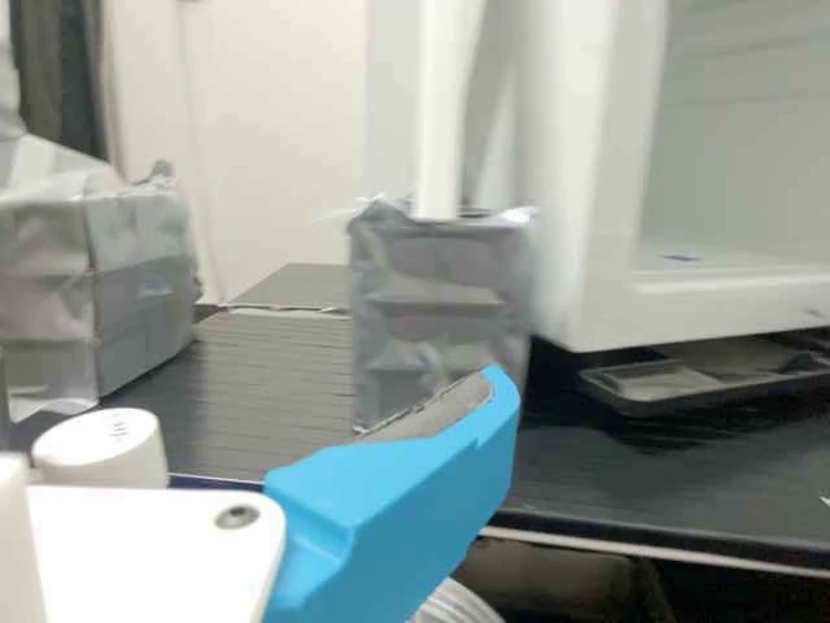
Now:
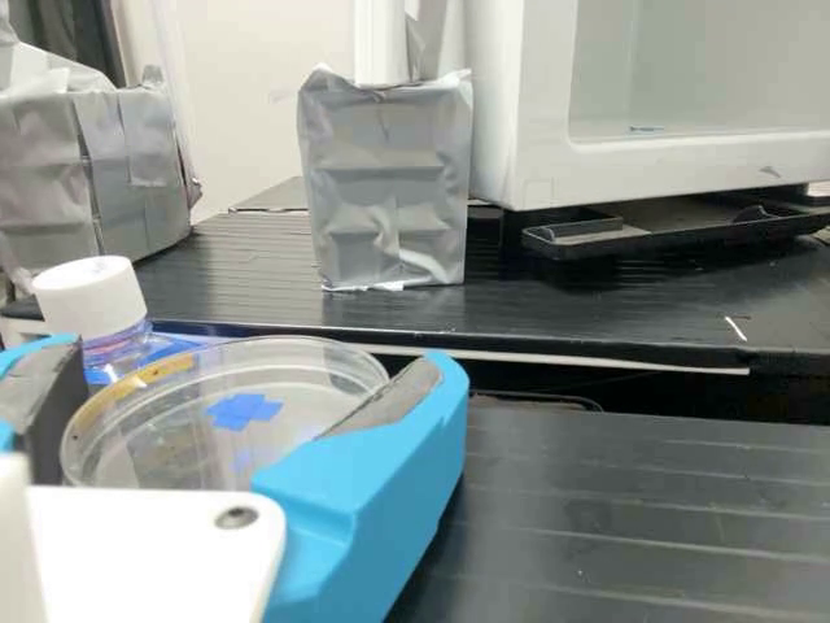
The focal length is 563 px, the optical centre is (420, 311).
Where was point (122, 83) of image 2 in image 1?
[108, 153]
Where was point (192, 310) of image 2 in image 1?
[207, 459]
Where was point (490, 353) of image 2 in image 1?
[573, 539]
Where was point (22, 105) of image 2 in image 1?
[26, 210]
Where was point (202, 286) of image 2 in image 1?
[214, 419]
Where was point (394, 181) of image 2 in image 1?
[448, 317]
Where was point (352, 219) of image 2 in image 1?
[398, 356]
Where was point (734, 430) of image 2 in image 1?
out of view
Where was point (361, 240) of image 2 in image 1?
[406, 379]
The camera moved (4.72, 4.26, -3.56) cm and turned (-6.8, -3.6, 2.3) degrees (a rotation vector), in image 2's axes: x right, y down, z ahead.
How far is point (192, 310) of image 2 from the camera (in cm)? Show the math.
In image 1: (207, 459)
Lens distortion: small
Without the rotation = (207, 459) rotated by (6.8, 3.6, -2.3) degrees = (256, 394)
Shift in y = 394 - 310 = 84 px
Pixels from centre = 394 - 311 = 83 px
Depth = (focal length * move down - pixels from centre * move ahead) / shift = (563 * 4.26 - 83 * (-3.56)) / 84 = (2398.38 - (-295.48)) / 84 = 2693.86 / 84 = 32.1 cm
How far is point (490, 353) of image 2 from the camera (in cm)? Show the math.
In image 1: (573, 539)
Lens distortion: small
Without the rotation = (573, 539) rotated by (6.8, 3.6, -2.3) degrees = (612, 461)
Shift in x = 612 - 490 = 122 px
Pixels from centre = 612 - 420 = 192 px
Depth = (focal length * move right - pixels from centre * move ahead) / shift = (563 * 4.72 - 192 * (-3.56)) / 122 = (2657.36 - (-683.52)) / 122 = 3340.88 / 122 = 27.4 cm
